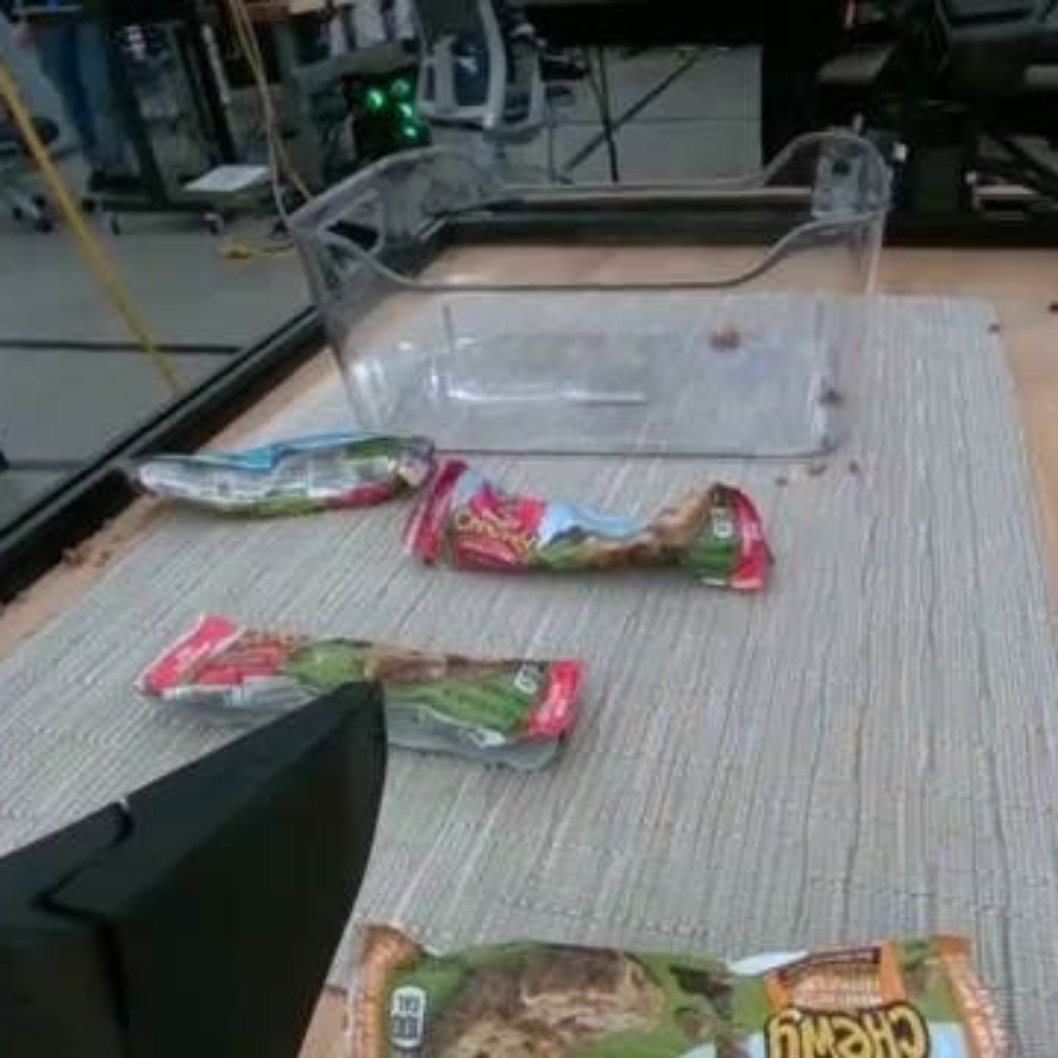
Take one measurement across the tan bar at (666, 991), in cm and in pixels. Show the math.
Physical span ≈ 13.4 cm
Edge pixels: (354, 991), (985, 991)
Span in the image = 985 − 354 = 631 px
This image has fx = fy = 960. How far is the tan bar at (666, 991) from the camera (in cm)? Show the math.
Depth = focal length × physical span ÷ span in the image = 960 × 13.4 ÷ 631 = 20.4 cm
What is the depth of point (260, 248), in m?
4.002
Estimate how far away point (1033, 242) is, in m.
0.666
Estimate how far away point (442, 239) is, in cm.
72.7
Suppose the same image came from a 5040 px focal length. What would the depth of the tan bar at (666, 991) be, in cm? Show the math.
Depth = focal length × physical span ÷ span in the image = 5040 × 13.4 ÷ 631 = 107.0 cm
